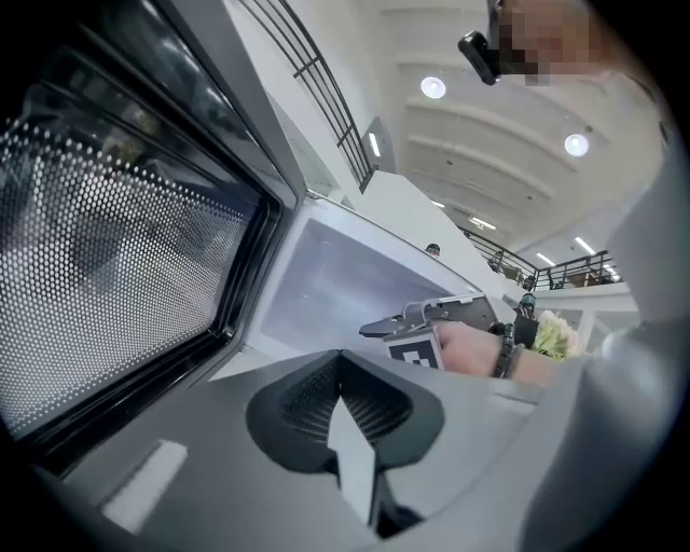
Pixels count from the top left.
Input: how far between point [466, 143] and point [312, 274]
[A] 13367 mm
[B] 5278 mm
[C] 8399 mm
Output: B
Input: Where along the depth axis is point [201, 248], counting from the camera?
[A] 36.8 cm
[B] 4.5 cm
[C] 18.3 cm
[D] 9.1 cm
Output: D
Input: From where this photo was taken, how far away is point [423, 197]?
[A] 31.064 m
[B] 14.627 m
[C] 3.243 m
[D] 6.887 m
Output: C
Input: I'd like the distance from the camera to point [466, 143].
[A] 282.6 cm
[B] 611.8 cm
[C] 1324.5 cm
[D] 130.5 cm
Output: A
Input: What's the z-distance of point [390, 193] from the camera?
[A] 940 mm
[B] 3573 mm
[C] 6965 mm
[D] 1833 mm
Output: B
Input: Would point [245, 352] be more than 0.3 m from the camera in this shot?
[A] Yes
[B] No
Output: B
